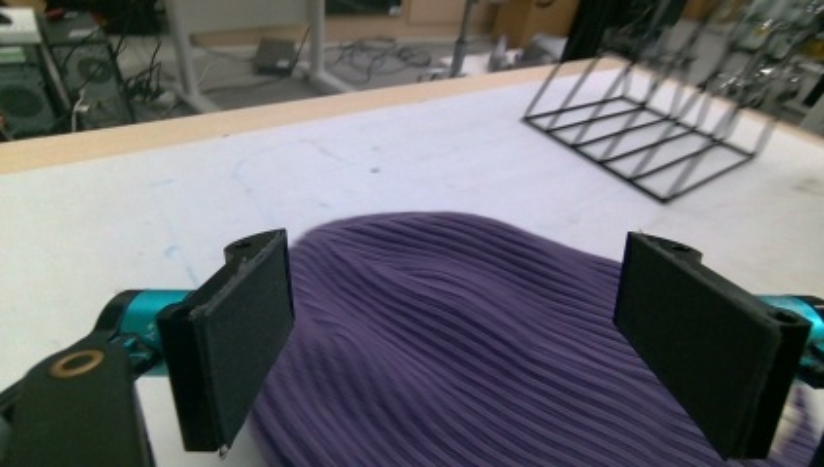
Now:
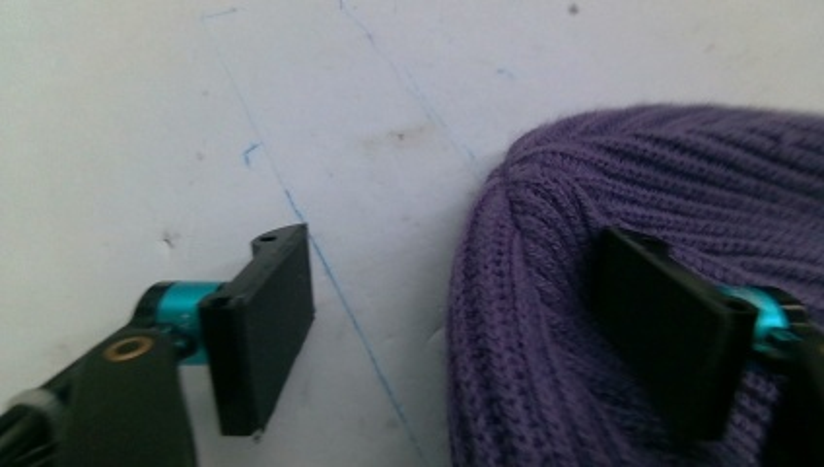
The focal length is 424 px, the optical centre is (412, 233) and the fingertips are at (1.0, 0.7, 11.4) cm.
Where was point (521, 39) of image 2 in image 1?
[339, 188]
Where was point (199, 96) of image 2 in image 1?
[144, 224]
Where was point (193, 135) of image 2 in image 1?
[138, 243]
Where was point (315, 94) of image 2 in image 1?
[212, 221]
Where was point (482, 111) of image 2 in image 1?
[307, 225]
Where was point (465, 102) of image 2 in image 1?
[298, 221]
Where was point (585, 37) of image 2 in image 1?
[378, 185]
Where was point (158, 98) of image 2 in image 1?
[119, 226]
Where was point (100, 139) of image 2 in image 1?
[83, 247]
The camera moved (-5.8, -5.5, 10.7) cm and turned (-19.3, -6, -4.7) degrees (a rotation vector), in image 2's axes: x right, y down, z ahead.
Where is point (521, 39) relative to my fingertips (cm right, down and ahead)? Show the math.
Same point in image 1: (339, 188)
Lens distortion: small
Without the rotation = (339, 188) rotated by (19.3, 6, 4.7) degrees = (390, 29)
Parallax in x = 390 - 521 = -131 px
Pixels from centre = 390 - 412 = -22 px
Depth = (focal length * move right - pixels from centre * move ahead) / parallax = (424 * (-5.8) - (-22) * 10.7) / (-131) = (-2459.2 - (-235.4)) / (-131) = -2223.8 / (-131) = 17.0 cm
Right of the camera = (x - centre x) * depth / focal length = (521 - 412) * 17.0 / 424 = 4.4 cm
Down from the camera = (y - centre y) * depth / focal length = (39 - 233) * 17.0 / 424 = -7.8 cm
From the fingertips = (right, down, depth) - fingertips = (4.4, -7.8, 17.0) - (1.0, 0.7, 11.4) = (3.4, -8.5, 5.6) cm
Between the fingers? no
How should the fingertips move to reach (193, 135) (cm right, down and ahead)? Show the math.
Same point in image 1: (138, 243)
Lens distortion: small
Without the rotation = (138, 243) rotated by (19.3, 6, 4.7) degrees = (190, 78)
Parallax in y = 78 - 135 = -57 px
Pixels from centre = 78 - 233 = -155 px
Depth = (focal length * move down - pixels from centre * move ahead) / parallax = (424 * (-5.5) - (-155) * 10.7) / (-57) = (-2332 - (-1658.5)) / (-57) = -673.5 / (-57) = 11.8 cm
Right of the camera = (x - centre x) * depth / focal length = (193 - 412) * 11.8 / 424 = -6.1 cm
Down from the camera = (y - centre y) * depth / focal length = (135 - 233) * 11.8 / 424 = -2.7 cm
From the fingertips = (right, down, depth) - fingertips = (-6.1, -2.7, 11.8) - (1.0, 0.7, 11.4) = (-7.1, -3.4, 0.4) cm
Between the fingers? no
